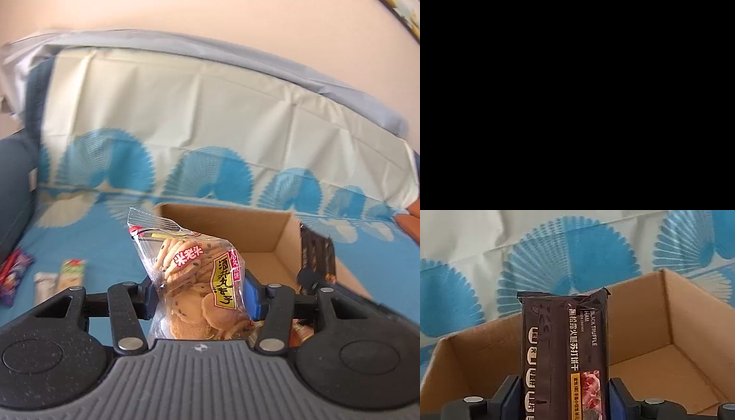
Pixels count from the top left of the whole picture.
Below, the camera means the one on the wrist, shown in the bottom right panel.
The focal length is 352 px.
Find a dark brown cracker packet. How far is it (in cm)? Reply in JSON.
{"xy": [566, 386], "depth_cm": 12.7}
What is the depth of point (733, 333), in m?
0.268
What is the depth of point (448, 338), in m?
0.394
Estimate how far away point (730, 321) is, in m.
0.270
